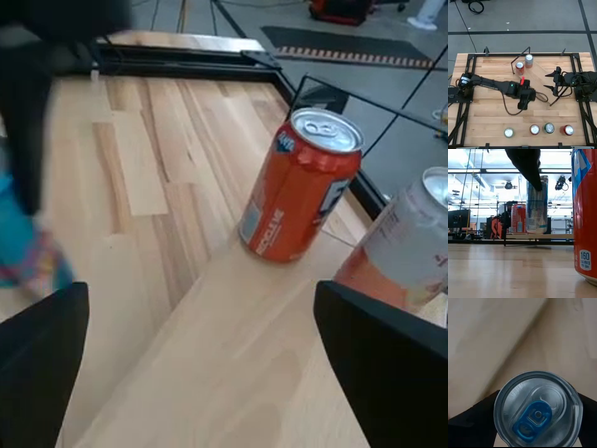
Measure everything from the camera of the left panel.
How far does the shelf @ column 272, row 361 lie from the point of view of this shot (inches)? 11.6 in.
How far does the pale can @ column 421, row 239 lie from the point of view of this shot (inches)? 10.1 in.
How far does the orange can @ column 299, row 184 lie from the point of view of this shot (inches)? 11.5 in.
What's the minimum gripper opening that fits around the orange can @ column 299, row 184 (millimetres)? 62 mm.
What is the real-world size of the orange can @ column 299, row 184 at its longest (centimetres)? 12.9 cm.
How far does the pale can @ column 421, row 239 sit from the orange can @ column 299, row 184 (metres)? 0.085 m.
